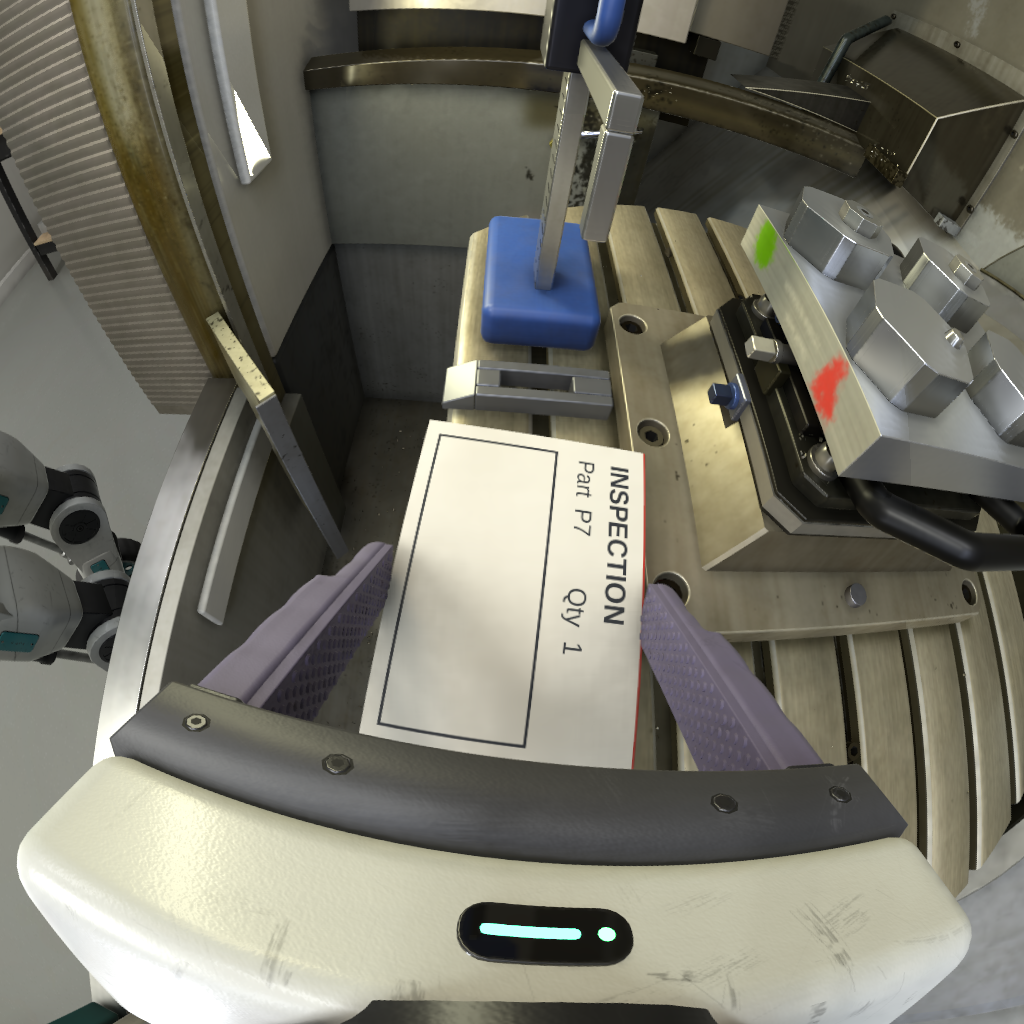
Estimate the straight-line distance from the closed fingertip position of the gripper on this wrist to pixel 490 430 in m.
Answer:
0.081

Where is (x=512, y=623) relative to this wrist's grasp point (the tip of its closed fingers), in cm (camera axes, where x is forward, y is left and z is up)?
(-0.6, 0.2, -1.2)

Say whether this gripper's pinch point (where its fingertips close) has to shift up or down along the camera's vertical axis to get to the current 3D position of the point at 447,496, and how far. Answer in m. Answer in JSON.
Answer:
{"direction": "up", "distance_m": 0.040}

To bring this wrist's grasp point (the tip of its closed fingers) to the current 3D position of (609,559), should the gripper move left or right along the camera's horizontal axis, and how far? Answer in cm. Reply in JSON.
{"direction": "right", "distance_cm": 3.9}

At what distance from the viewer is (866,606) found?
250 mm

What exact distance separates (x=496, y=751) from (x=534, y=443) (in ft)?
0.454

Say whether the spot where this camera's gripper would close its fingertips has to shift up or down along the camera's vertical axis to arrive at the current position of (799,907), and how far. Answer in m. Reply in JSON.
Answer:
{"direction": "down", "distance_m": 0.017}

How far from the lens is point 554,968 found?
0.037 meters

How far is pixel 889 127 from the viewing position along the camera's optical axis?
370 mm

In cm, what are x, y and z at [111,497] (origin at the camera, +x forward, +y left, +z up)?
(115.5, 115.9, 4.2)

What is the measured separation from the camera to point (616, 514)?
0.741 feet

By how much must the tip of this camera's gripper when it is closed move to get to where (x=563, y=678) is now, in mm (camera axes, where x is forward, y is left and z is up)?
(-15, -18, -32)

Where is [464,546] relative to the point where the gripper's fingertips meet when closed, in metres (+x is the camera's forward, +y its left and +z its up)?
(0.007, 0.022, 0.018)

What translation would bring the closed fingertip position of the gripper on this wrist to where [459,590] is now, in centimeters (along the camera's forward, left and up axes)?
(-0.2, 2.4, 0.1)

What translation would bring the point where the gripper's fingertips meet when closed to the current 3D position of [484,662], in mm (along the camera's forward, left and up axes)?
(-15, 13, -26)

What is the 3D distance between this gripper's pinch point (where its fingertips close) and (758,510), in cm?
12.7

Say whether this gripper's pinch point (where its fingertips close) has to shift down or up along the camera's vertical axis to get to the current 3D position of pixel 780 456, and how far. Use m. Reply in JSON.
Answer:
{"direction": "up", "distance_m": 0.060}

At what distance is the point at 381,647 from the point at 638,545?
4.62 inches

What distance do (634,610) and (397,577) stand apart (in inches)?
3.90

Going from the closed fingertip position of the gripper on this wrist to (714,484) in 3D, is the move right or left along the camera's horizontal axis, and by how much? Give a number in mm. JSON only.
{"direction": "right", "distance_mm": 107}
